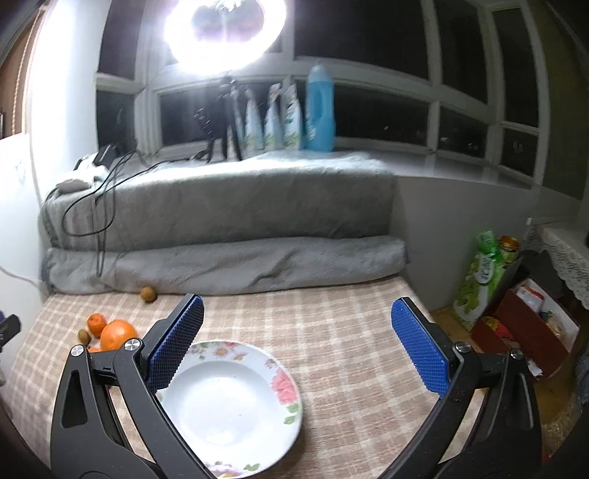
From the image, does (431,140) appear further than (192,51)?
Yes

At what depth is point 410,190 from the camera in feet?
1.33

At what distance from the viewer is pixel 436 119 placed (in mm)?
1063

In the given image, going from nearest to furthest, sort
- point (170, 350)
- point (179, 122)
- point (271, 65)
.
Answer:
1. point (170, 350)
2. point (271, 65)
3. point (179, 122)

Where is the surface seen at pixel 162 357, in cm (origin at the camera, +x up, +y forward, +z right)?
(-4.7, 6.4, -5.0)

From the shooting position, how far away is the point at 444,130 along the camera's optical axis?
44.18 inches

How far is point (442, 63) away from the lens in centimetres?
90.2

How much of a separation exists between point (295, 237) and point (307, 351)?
203mm

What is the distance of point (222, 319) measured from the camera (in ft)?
1.06

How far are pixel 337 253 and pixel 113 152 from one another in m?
0.58

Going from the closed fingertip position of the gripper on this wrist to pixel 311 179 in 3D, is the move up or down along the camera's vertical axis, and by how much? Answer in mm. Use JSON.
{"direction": "up", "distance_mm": 124}

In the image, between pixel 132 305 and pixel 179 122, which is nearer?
pixel 132 305

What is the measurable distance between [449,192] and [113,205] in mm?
698

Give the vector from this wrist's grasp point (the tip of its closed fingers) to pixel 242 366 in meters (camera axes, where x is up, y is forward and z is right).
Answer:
(-0.125, 0.104, -0.065)

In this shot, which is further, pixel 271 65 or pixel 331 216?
pixel 271 65

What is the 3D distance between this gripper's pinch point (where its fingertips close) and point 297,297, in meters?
0.26

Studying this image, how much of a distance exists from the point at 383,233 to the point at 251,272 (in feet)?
0.87

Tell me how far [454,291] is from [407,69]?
3.931 ft

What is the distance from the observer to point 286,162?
15.44 inches

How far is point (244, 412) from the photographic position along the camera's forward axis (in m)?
0.19

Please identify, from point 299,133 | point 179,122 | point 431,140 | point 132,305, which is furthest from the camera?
point 431,140

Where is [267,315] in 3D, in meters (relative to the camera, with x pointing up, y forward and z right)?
(-0.130, 0.336, -0.044)

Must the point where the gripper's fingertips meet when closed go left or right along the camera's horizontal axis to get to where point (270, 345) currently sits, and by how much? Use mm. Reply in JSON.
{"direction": "left", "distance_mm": 36}

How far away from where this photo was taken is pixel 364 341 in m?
0.29

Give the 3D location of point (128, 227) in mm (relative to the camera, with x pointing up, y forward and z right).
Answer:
(10, 352, -324)

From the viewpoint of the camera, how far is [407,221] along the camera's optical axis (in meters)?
0.43

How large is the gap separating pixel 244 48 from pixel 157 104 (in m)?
0.82
